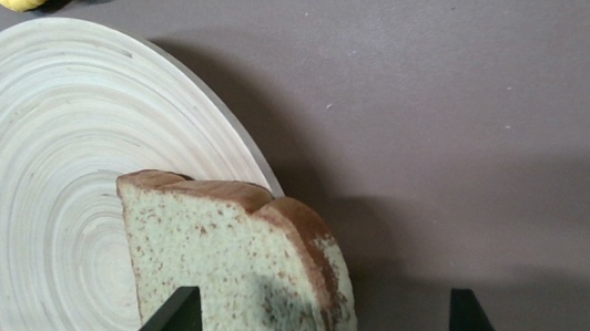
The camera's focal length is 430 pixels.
How far left or right should I steer the arm to line up with the bread @ (262, 257)? Round it. Reply in plain English.
Answer: Approximately 0.03 meters to the left.
how much do we translate the arm in the plane perpendicular to the gripper's axis to target the plate @ (100, 106)
Round it. Reply in plain English.
Answer: 0.13 meters to the left and 0.07 meters up.
Guess how far the bread @ (262, 257) is from the lens. Round it. Reply in plain English.
Answer: 0.17 meters from the camera.
I'd like the distance from the camera to the plate @ (100, 106). Round it. Reply in plain English.
Answer: Approximately 0.24 meters.
In the image, to point at the bread @ (262, 257), up or down for the end effector? Reply in plain English.
Answer: Up.
